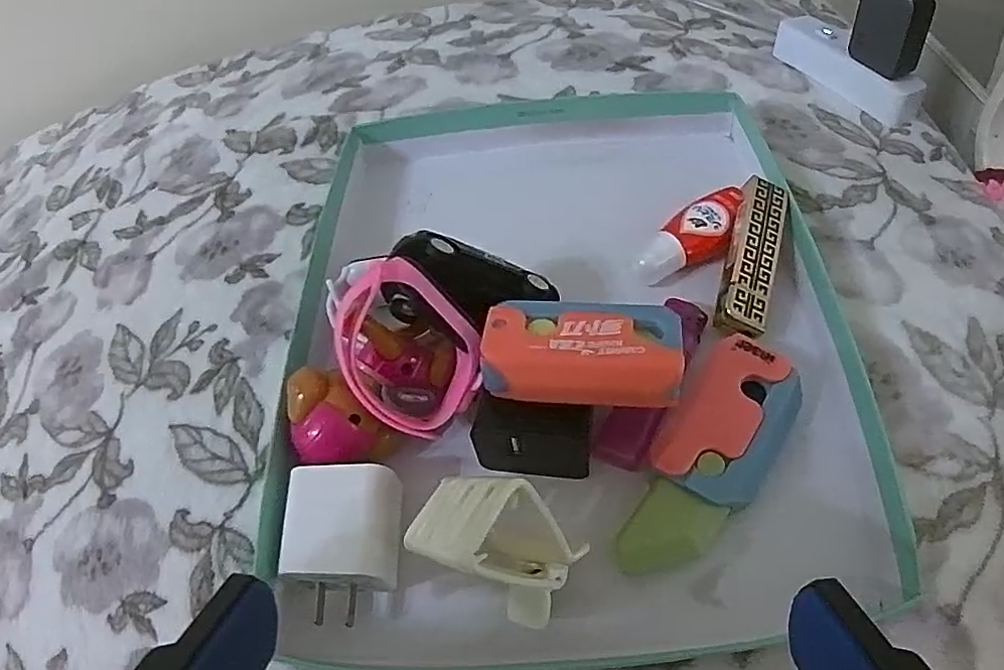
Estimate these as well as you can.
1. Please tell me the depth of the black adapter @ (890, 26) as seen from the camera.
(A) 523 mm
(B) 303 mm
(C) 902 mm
(B)
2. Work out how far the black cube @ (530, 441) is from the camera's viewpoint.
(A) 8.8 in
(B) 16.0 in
(A)
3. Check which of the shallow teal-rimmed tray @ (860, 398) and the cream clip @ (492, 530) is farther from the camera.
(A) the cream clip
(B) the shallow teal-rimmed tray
(B)
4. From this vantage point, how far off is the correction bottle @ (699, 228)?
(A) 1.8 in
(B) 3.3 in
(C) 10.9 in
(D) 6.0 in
(C)
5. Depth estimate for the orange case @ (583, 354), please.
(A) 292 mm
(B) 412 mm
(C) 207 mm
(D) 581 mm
(C)
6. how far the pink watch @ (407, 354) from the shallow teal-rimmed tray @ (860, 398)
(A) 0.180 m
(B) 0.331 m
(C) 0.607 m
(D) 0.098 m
(A)
